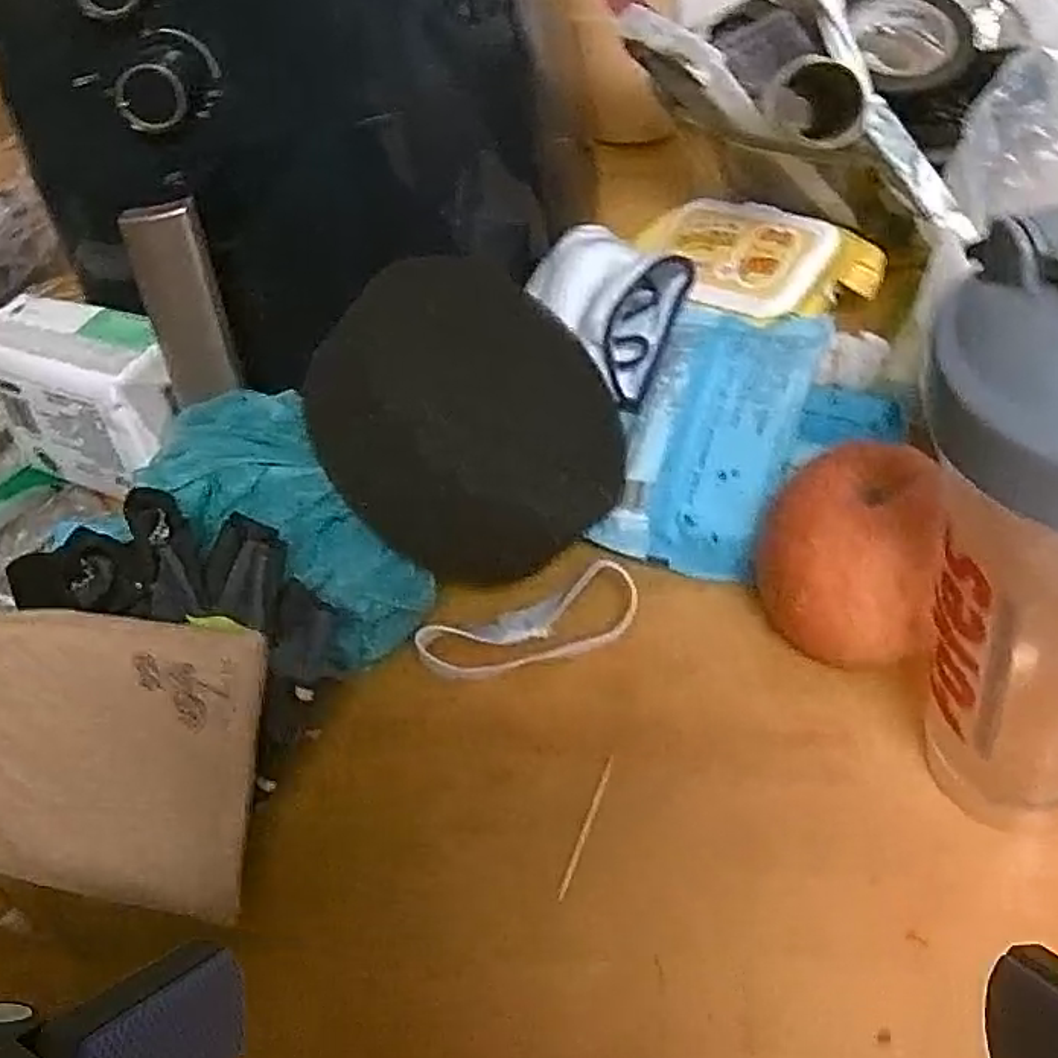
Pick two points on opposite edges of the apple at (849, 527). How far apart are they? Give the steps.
True size ≈ 7.8 cm
Opposite edges: (836, 663), (858, 442)
Apparent size = √((858 − 836)² + (663 − 442)²) = 222 px
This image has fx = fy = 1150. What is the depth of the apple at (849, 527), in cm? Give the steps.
Distance = focal length × true size / apparent size = 1150 × 7.8 / 222 = 40.4 cm
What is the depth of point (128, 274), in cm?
47.3
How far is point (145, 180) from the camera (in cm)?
42.8
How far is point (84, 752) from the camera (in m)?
0.299
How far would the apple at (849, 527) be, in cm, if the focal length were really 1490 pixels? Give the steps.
Distance = focal length × true size / apparent size = 1490 × 7.8 / 222 = 52.4 cm
